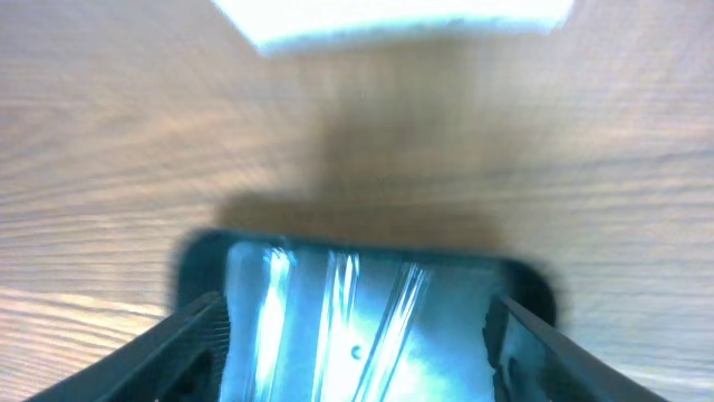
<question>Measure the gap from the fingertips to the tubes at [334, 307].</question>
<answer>108 millimetres</answer>
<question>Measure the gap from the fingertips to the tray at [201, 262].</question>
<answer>138 millimetres</answer>
